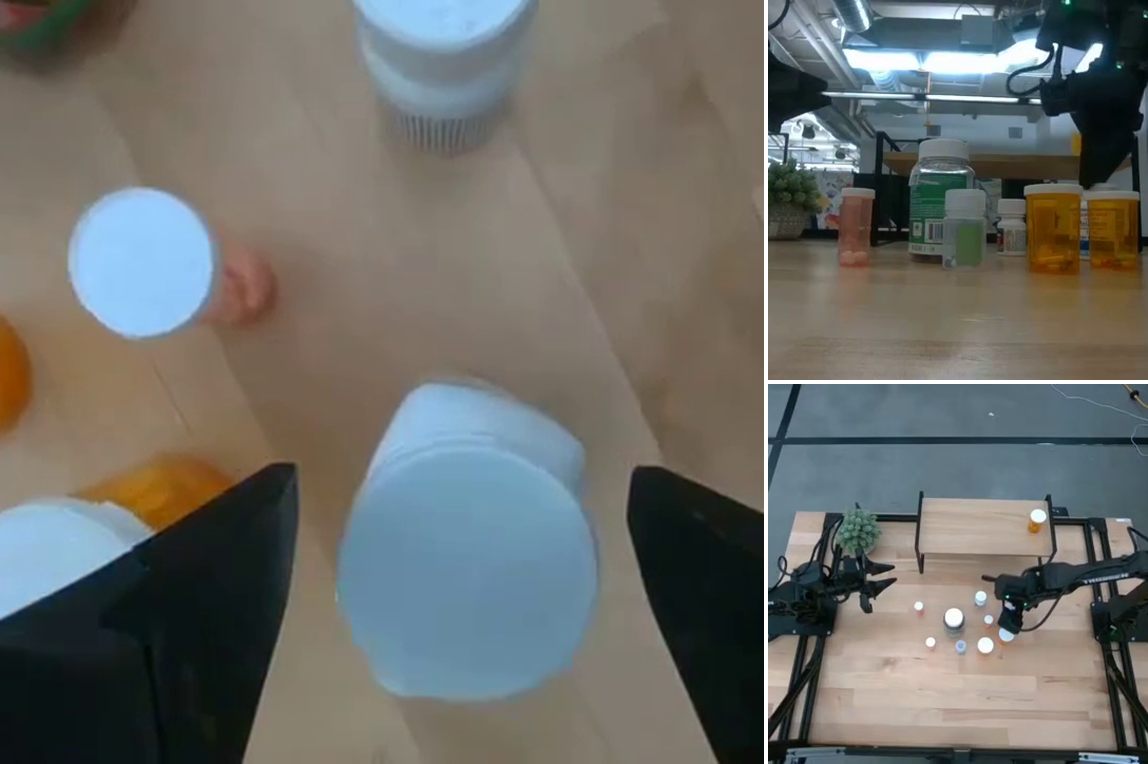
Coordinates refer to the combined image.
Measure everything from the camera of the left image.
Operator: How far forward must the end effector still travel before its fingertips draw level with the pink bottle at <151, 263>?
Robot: 2.5 cm
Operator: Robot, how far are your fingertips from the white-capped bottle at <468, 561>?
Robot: 1.5 cm
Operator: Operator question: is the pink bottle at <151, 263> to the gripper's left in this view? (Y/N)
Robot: Y
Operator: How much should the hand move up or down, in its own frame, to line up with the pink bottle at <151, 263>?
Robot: up 3.3 cm
